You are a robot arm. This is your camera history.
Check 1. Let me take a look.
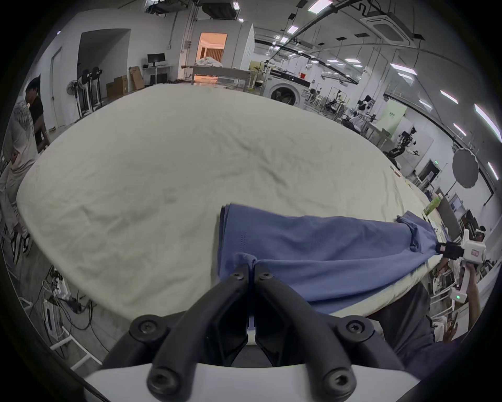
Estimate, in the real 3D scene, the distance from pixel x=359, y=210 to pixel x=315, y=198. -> Around 13.0 cm, point to point.
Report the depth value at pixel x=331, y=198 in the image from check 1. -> It's 26.9 cm away.
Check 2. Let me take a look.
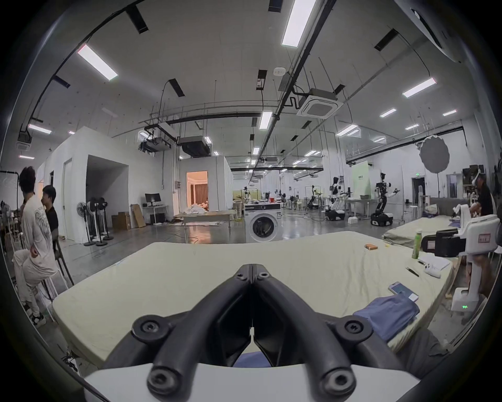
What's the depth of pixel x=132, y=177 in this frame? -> The depth is 442.6 cm.
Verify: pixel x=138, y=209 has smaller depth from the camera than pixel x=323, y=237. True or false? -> False.
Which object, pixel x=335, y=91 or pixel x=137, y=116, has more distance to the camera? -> Pixel x=137, y=116, by depth.
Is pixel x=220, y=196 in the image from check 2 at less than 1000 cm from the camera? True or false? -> True.
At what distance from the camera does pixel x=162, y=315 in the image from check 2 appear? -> Looks like 35.7 cm.
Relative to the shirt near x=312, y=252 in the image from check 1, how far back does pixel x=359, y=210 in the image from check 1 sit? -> Looks like 10.2 cm.
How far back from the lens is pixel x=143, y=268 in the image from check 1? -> It's roughly 12.0 cm from the lens.
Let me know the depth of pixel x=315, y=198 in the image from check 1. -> Its depth is about 25.6 cm.
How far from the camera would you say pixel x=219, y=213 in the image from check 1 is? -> Approximately 18.9 cm.
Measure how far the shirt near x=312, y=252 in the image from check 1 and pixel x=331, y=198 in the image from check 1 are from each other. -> 14.4 cm or so.
